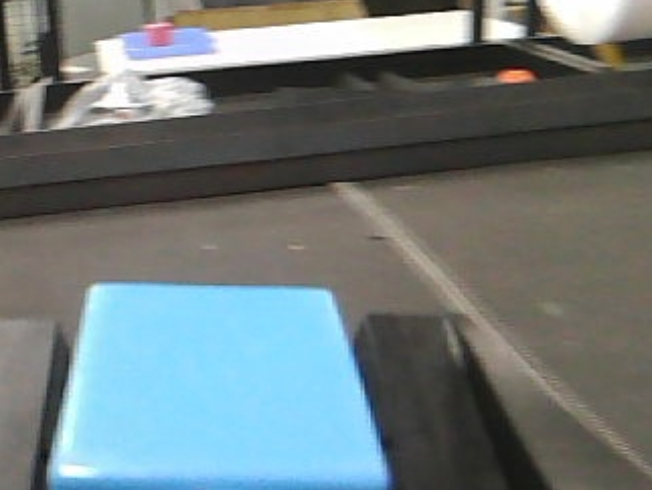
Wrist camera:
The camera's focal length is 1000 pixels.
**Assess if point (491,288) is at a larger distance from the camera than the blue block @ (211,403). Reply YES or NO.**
YES.

